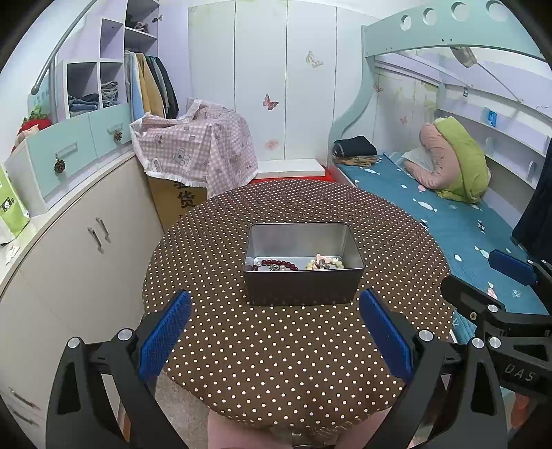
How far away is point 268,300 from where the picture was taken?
26.9 cm

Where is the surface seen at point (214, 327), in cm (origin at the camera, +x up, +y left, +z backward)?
(-12.4, 8.2, -25.1)

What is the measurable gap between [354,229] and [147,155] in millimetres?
1077

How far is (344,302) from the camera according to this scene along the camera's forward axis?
274mm

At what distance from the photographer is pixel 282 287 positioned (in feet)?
0.82

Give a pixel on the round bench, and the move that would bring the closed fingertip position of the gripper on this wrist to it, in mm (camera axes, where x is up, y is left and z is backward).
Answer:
[242,345], offset (-103, 42, -101)

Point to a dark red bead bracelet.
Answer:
[278, 263]

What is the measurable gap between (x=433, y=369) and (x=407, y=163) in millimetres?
1836

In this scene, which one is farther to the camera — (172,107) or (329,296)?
(172,107)

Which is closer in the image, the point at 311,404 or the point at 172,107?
the point at 311,404

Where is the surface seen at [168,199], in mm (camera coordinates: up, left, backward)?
(188, 639, -1131)

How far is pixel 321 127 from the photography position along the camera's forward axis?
163.8 centimetres

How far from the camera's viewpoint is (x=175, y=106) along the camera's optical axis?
1.26 meters

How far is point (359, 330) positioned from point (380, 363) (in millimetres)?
55

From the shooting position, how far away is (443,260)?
324 mm

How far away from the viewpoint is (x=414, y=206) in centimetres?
107.1

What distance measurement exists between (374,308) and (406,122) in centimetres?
217.6

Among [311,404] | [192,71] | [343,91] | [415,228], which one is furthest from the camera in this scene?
[343,91]

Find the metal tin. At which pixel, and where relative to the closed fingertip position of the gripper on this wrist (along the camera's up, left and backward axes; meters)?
(303, 279), offset (-0.021, -0.031, -0.112)

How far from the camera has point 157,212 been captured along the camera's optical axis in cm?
117.8
